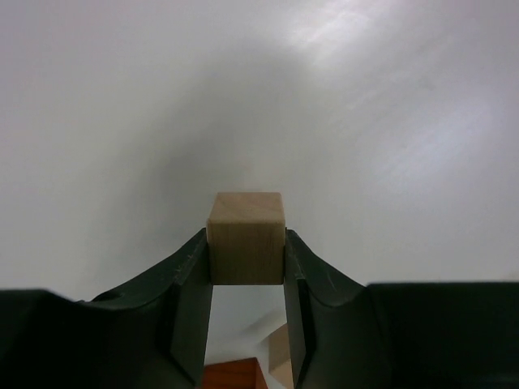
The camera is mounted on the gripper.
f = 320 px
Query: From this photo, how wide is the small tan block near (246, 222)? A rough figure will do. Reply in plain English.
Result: The real width of the small tan block near (246, 222) is roughly 1 inch.
